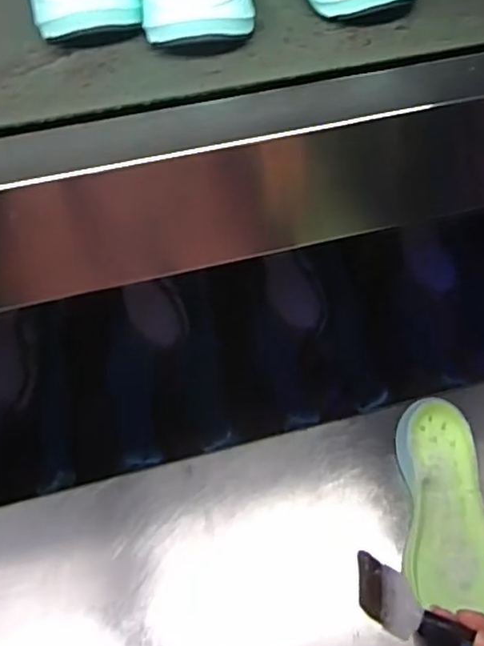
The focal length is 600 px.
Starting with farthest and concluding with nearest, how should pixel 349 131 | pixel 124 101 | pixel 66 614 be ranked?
1. pixel 349 131
2. pixel 66 614
3. pixel 124 101

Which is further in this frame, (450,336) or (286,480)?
(450,336)

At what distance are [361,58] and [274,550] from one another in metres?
0.463

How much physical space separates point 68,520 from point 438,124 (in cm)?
63.1

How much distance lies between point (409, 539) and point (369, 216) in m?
0.398

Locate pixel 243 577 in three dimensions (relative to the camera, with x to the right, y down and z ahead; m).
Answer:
(0.004, 0.244, 0.607)

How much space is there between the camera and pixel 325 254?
0.813m

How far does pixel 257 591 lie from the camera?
1.967ft

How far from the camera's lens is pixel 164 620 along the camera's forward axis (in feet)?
1.985

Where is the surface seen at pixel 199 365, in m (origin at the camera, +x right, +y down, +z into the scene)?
(-0.053, 0.053, 0.794)

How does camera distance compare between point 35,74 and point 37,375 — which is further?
point 37,375

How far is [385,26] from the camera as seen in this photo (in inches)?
14.83

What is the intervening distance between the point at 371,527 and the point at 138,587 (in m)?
0.235

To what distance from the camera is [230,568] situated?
24.13 inches

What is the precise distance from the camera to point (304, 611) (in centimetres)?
58.1

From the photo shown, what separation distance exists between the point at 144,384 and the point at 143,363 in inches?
1.08

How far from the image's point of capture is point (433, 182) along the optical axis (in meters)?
0.767

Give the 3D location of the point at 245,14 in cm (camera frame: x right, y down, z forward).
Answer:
(0.2, -19.4, 36.6)

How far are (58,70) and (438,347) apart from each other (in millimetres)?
567

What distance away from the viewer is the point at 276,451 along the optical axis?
0.661 m

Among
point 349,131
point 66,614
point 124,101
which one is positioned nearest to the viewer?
point 124,101

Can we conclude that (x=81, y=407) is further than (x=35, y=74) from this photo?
Yes

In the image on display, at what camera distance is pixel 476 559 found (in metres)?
0.561
